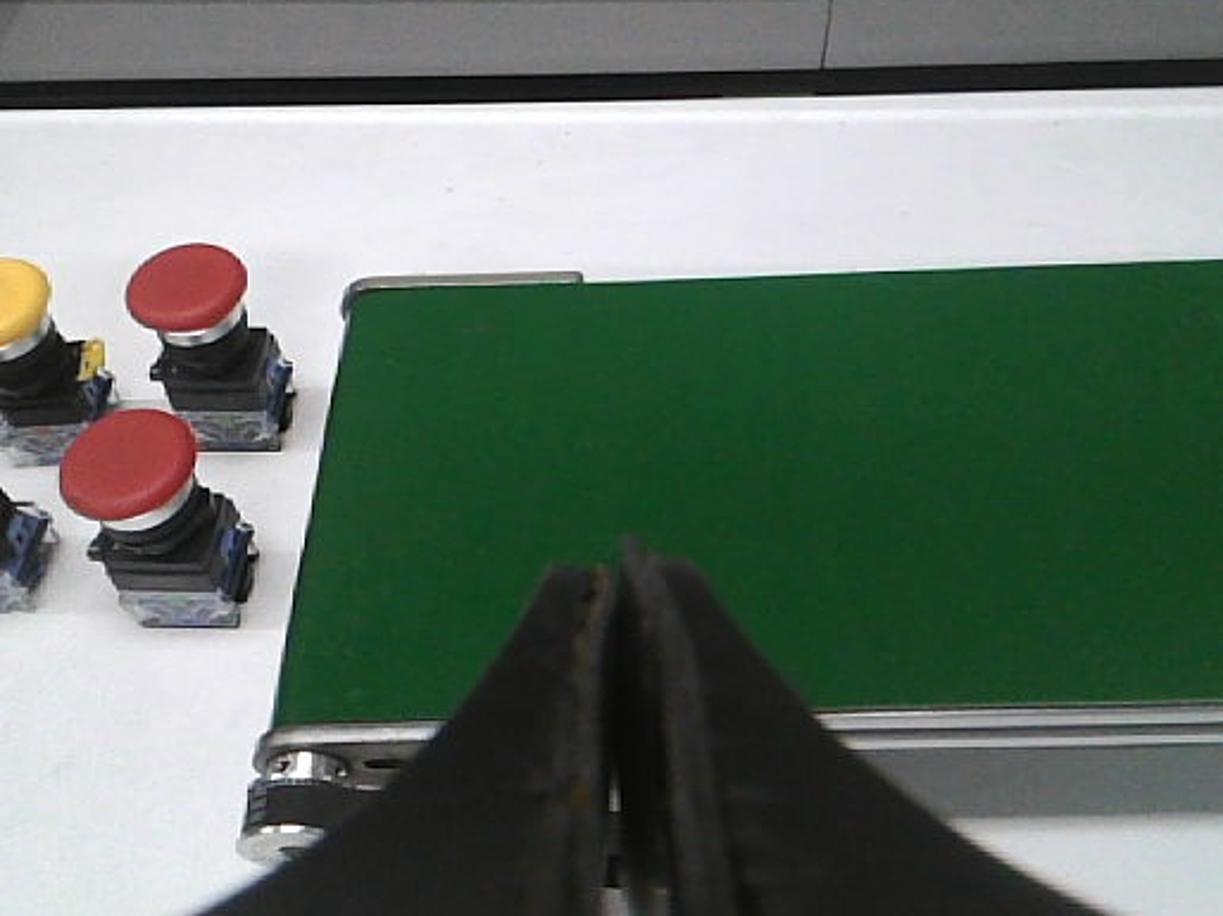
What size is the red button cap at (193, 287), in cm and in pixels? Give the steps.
Real size ≈ 3.8 cm
Opposite edges: (127, 287), (246, 287)
Size in pixels = 246 - 127 = 119 px
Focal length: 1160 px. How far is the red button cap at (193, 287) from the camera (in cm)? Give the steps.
Distance from the camera = focal length × real size / size in pixels = 1160 × 3.8 / 119 = 37.0 cm
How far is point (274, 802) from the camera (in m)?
0.273
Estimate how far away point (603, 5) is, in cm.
52.2
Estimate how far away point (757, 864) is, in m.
0.064
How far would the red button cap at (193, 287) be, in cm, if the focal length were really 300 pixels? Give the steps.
Distance from the camera = focal length × real size / size in pixels = 300 × 3.8 / 119 = 9.6 cm
